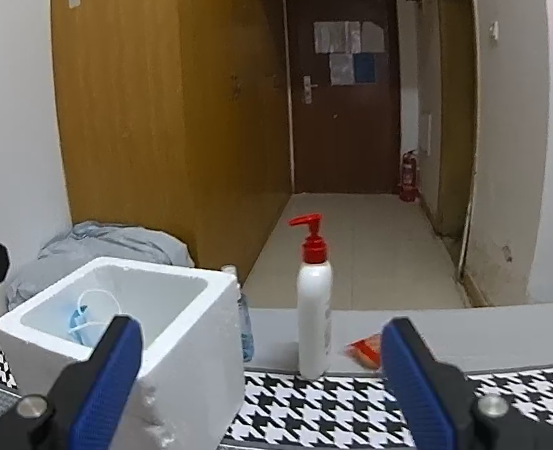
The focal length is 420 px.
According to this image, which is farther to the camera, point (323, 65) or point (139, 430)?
point (323, 65)

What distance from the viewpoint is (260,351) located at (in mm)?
551

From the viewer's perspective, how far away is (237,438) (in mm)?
401

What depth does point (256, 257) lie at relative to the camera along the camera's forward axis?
2.648 meters

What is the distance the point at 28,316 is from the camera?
1.115ft

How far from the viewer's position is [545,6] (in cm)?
102.2

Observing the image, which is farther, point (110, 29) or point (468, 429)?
point (110, 29)

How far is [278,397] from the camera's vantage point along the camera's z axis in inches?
18.13

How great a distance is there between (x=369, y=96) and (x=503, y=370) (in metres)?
3.591

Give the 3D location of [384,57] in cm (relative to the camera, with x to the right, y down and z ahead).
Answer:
(101.2, -154.7, 357.5)

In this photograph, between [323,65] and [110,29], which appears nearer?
[110,29]

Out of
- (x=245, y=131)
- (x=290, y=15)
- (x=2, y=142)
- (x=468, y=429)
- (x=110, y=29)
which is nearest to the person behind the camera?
(x=468, y=429)

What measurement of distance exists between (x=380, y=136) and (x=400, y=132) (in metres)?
0.201

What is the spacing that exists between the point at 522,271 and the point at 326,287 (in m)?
1.288

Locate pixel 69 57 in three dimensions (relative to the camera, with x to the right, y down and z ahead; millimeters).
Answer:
(-837, -677, 1454)

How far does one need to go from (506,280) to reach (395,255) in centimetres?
111.9

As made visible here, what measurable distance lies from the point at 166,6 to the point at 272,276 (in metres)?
1.598

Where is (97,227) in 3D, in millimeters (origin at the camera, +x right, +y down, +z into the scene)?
(-749, 15, 1638)

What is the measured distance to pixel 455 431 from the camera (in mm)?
75

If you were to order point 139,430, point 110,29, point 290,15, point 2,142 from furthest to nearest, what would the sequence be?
1. point 290,15
2. point 110,29
3. point 2,142
4. point 139,430

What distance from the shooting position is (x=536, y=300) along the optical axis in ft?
4.391

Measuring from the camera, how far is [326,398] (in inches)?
17.94

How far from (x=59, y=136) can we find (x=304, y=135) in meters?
2.693
